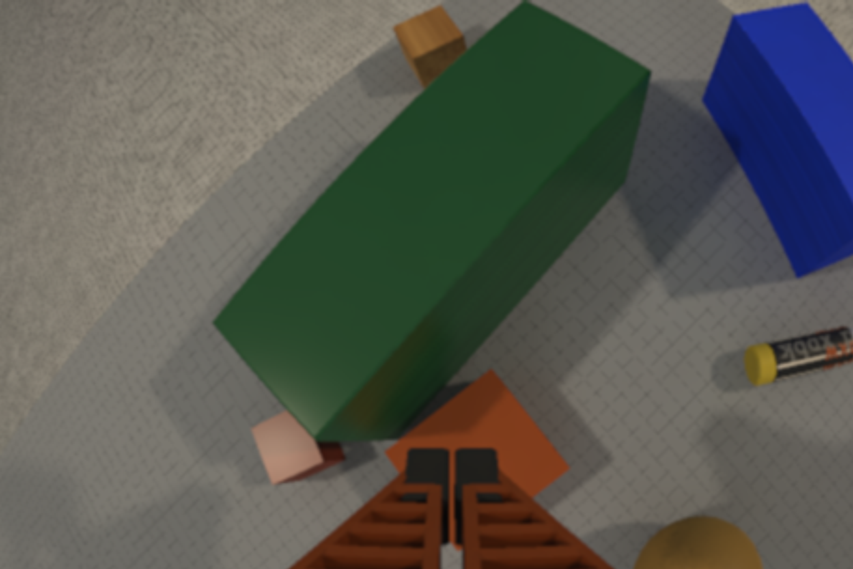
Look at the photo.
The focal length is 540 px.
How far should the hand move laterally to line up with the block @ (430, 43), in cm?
left: 1.2cm

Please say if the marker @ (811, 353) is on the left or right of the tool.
right

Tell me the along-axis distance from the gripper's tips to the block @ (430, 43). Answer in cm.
~20.8cm

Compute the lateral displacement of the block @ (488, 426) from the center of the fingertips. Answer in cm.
right: 1.4cm

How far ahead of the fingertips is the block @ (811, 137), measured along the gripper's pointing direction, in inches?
~4.0in

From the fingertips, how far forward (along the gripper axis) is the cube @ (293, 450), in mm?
~98mm

